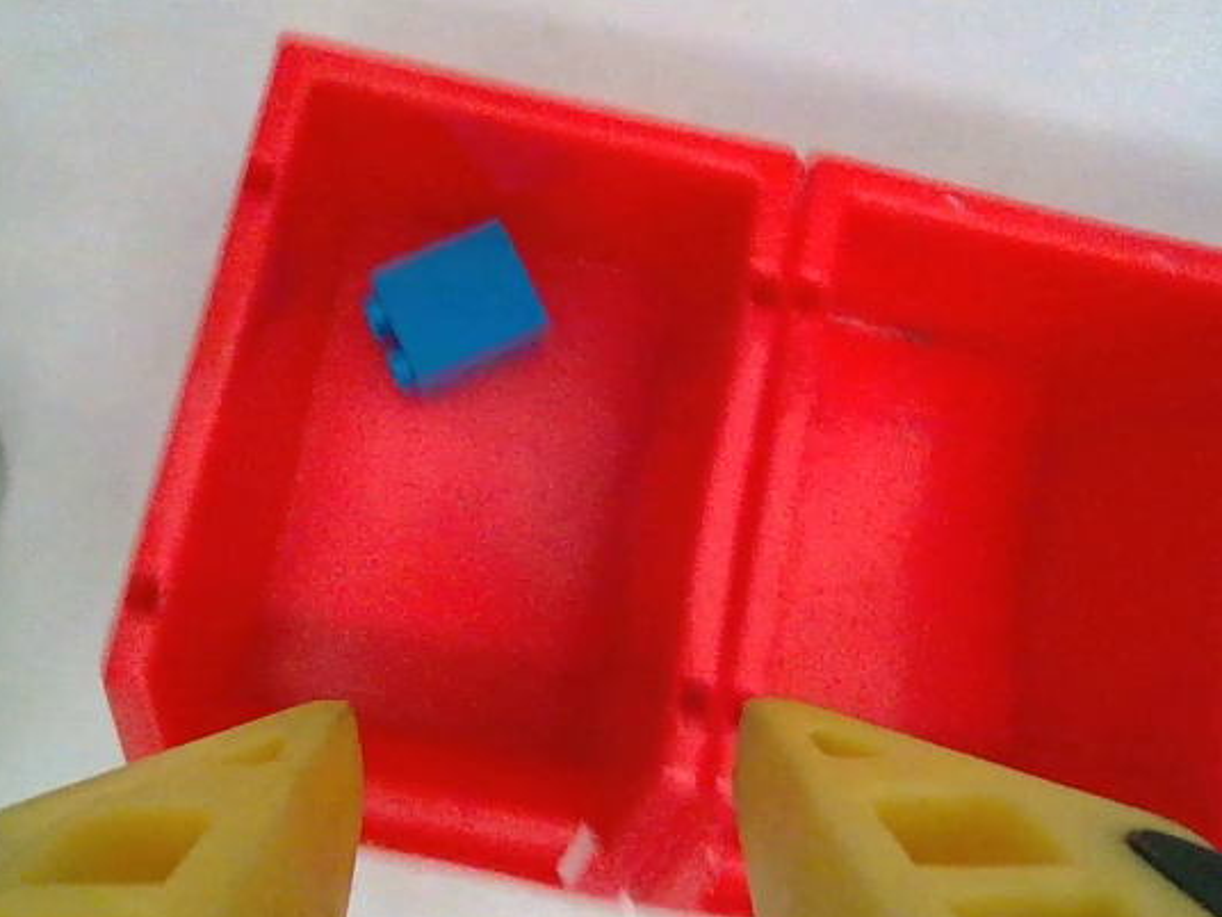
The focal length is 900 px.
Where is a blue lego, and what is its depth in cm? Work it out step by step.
Pixel: (452, 306)
Opposite edges: (379, 341), (525, 272)
Size in pixels = sqrt((525 - 379)**2 + (341 - 272)**2) = 161 px
Physical size ~ 4.6 cm
Distance = focal length * physical size / size in pixels = 900 * 4.6 / 161 = 25.7 cm
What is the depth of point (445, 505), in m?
0.259
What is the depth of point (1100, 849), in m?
0.062
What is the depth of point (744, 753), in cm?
9.1
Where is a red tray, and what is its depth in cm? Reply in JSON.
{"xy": [888, 448], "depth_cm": 27.0}
